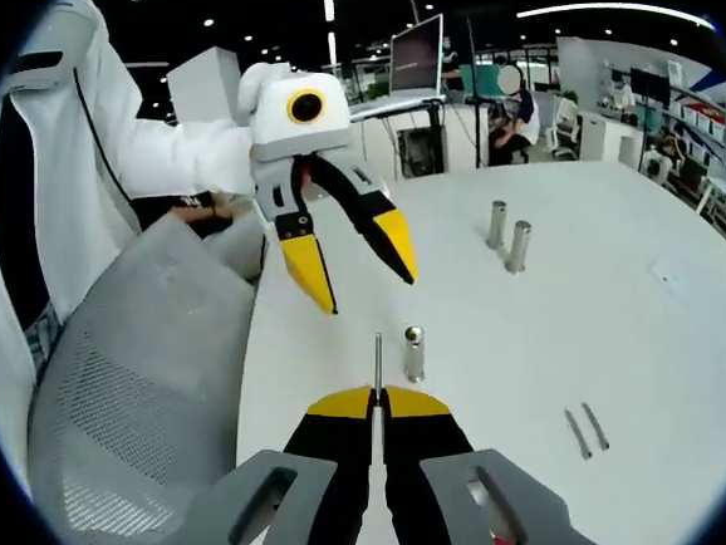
range to the point at column 440, row 250: 35.1cm.
distance from the point at column 372, row 65 to the point at column 589, row 216: 495.4cm.
the point at column 549, row 307 z distance from camera: 23.8cm.
